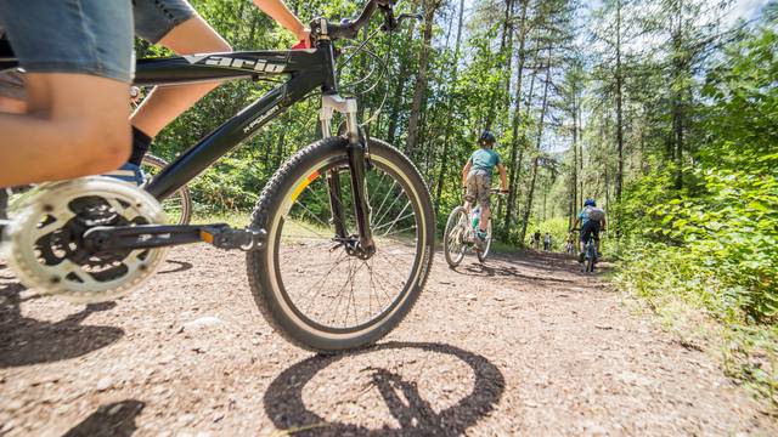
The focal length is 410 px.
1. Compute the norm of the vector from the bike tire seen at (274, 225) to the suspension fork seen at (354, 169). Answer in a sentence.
A straight line from the bike tire seen at (274, 225) to the suspension fork seen at (354, 169) would be 30.8 cm long.
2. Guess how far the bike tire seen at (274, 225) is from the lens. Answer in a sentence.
The bike tire seen at (274, 225) appears at a camera distance of 110.8 cm.
